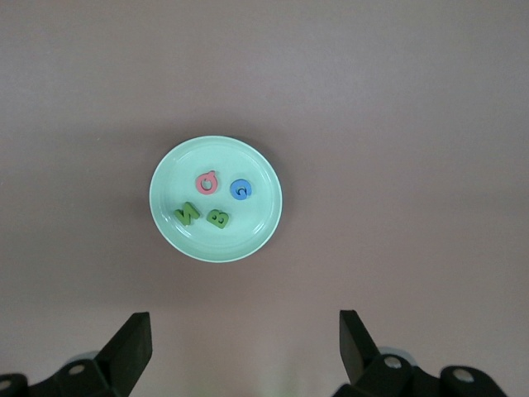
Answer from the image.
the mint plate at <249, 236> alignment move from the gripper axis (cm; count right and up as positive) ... -1, -4
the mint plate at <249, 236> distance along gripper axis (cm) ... 35
